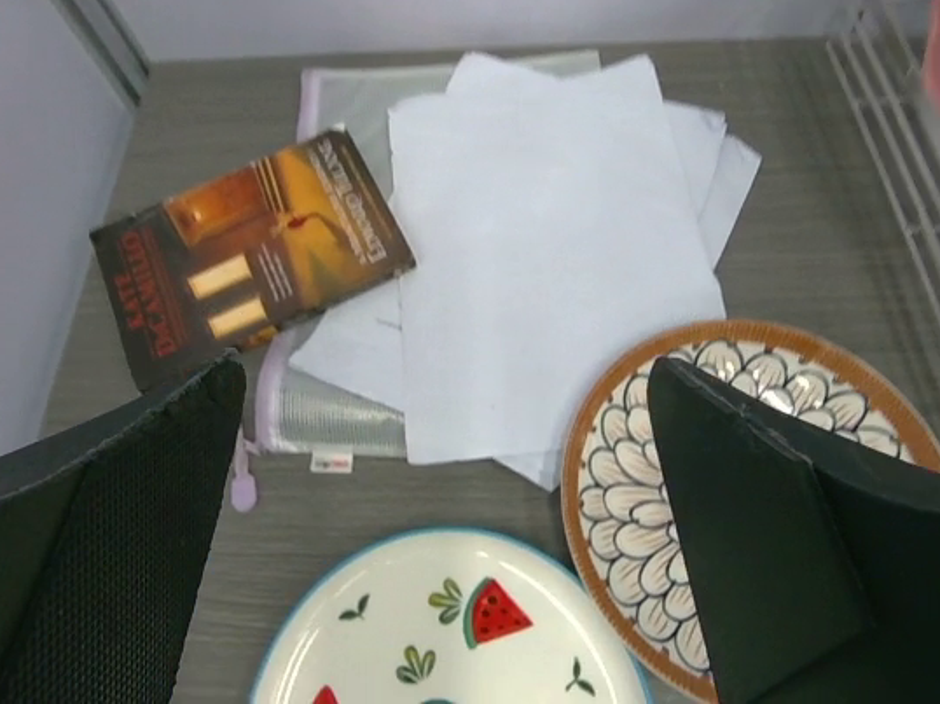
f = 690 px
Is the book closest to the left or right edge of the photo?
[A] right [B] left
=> B
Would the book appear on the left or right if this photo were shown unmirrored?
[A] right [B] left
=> B
